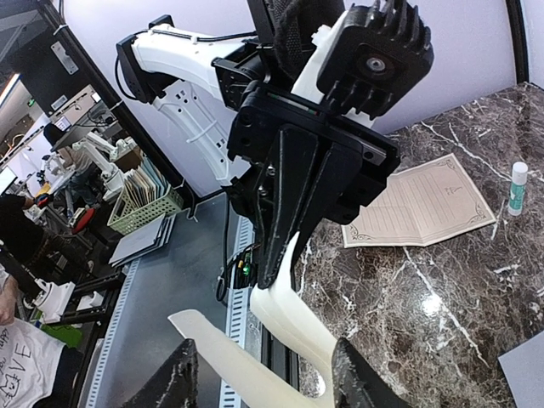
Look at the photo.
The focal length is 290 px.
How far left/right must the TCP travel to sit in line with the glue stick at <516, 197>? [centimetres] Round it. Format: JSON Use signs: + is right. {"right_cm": 36}
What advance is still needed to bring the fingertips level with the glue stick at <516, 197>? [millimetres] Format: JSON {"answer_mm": 225}
